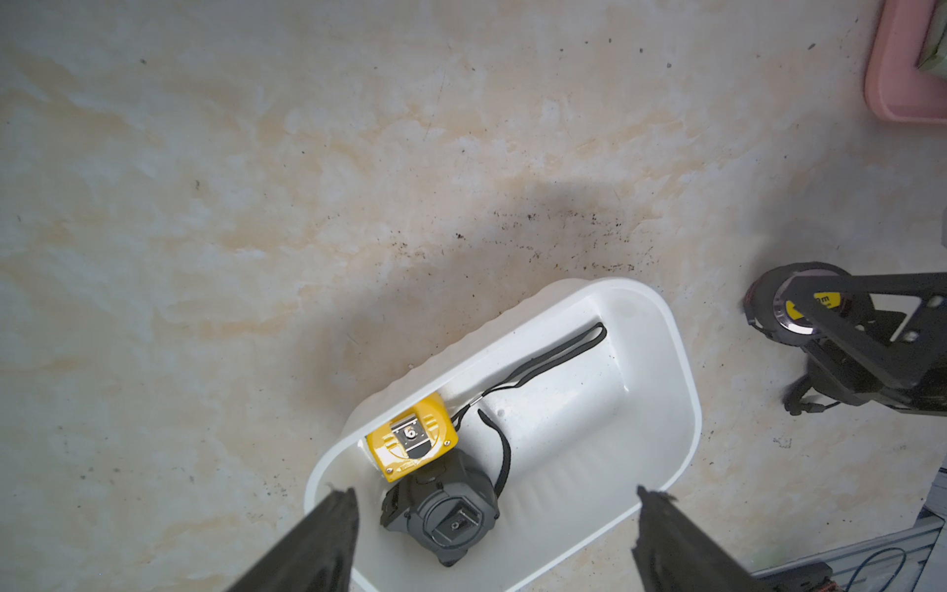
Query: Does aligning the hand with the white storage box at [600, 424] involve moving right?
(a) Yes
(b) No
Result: (a) Yes
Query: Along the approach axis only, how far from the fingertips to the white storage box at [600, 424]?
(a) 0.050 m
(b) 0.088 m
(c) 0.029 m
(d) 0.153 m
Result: (d) 0.153 m
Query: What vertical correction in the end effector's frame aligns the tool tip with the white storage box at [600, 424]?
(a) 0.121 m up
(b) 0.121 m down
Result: (b) 0.121 m down
